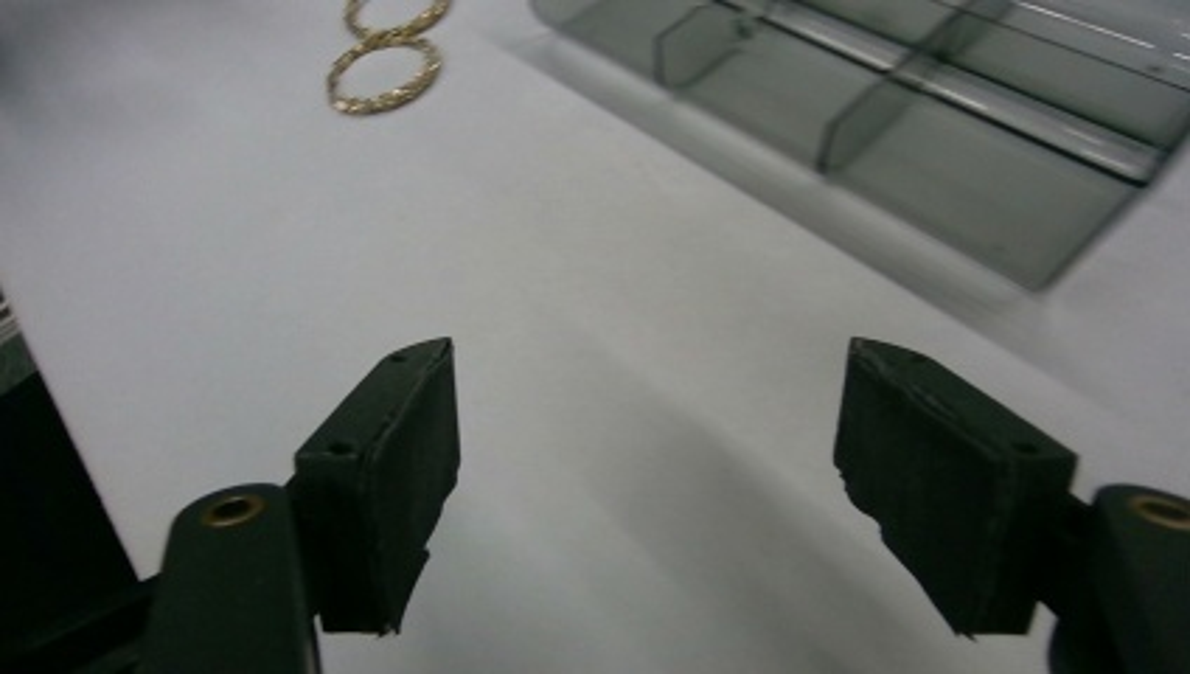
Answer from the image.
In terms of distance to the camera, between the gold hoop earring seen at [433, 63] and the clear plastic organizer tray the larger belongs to the gold hoop earring.
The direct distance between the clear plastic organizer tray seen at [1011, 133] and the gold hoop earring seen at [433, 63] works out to 7.5 inches.
